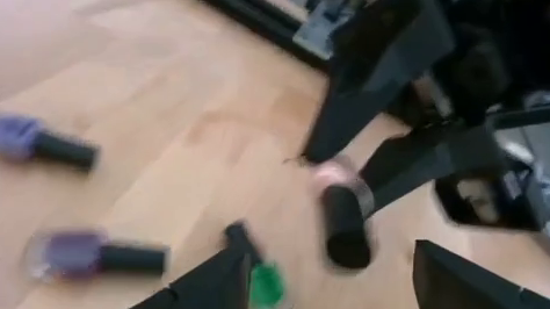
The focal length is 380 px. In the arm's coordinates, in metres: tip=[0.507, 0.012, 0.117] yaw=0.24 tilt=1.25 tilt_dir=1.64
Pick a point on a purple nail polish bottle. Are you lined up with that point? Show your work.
Purple nail polish bottle: pixel (12, 136)
Going straight down, the gripper lands at: (330, 253)
Error right in the picture ≈ -0.137 m
Error up in the picture ≈ 0.101 m
Picture right, in the arm's axes = (cos(yaw), sin(yaw)) = (cos(0.24), sin(0.24)) = (0.971, 0.238)
Picture up, in the arm's axes = (-sin(yaw), cos(yaw)) = (-0.238, 0.971)
Move = error right × picture right + error up × picture up = -0.137 × (0.971, 0.238) + 0.101 × (-0.238, 0.971) = (-0.157, 0.065) m
Goal = tip + move = (0.507, 0.012) + (-0.157, 0.065) = (0.350, 0.077) m
Distance to move = √((-0.157)² + 0.065²) = 0.170 m
Lined up (within 0.02 m)? 0.170 ≥ 0.02, so no
